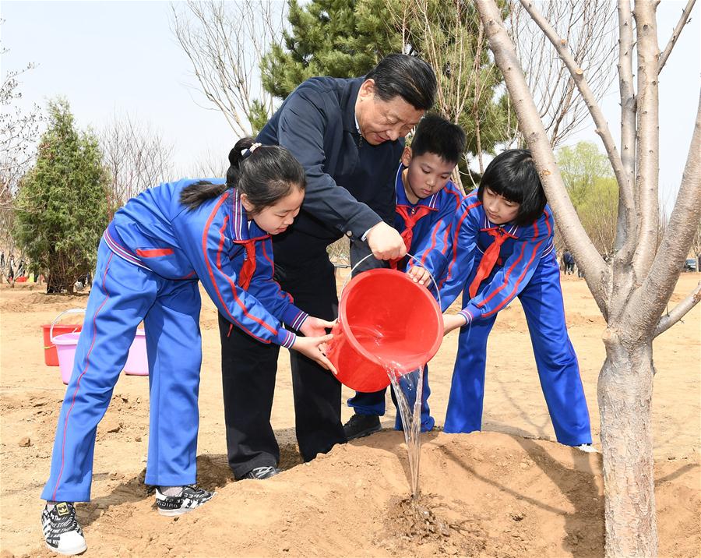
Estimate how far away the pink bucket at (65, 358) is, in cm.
490.6
